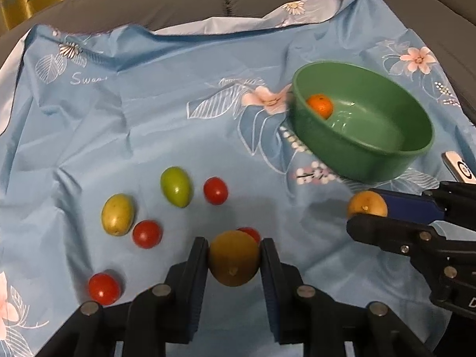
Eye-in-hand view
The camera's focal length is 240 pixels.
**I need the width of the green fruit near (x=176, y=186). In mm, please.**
around 33 millimetres

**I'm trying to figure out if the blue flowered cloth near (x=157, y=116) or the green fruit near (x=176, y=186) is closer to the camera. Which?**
the green fruit

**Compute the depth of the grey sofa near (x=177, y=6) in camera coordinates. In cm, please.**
around 44.7 centimetres

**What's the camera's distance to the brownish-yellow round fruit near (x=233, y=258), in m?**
around 0.106 metres

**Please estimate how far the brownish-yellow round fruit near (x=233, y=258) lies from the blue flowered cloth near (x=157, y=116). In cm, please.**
around 25.4 centimetres

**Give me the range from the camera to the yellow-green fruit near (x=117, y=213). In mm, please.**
around 219 millimetres

